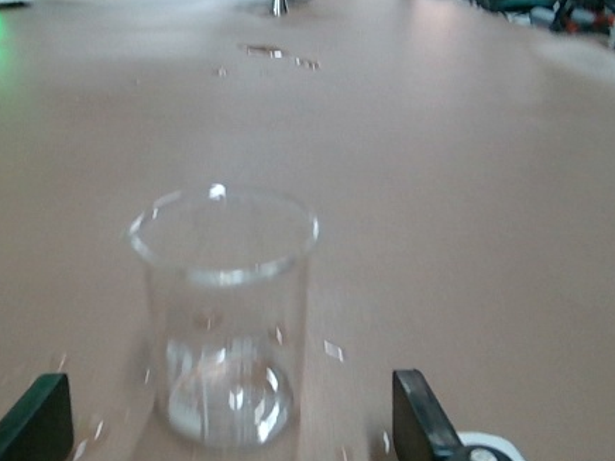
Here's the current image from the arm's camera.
Question: Quick one: lateral offset from the jaws to the cup at [224, 250]?
Answer: 9 mm left

Question: Would the jaws have to travel up or down in the wrist-cam image to be aimed directly at the cup at [224, 250]?
Answer: Up

Question: Give me the range from the camera to the cup at [224, 250].
Answer: Around 250 mm

